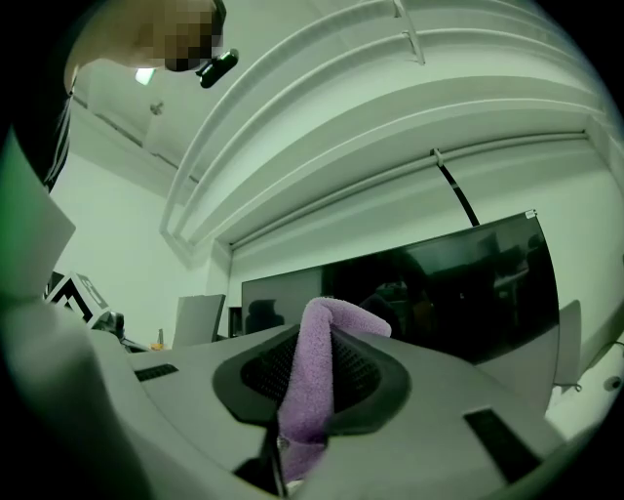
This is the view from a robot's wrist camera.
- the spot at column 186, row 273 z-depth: 1.592 m.
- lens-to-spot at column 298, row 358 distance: 0.088 m.
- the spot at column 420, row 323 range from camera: 0.168 m.
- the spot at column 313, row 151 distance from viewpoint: 0.818 m.
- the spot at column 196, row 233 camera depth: 1.557 m.
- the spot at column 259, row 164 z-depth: 0.913 m.
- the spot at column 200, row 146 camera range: 0.676 m.
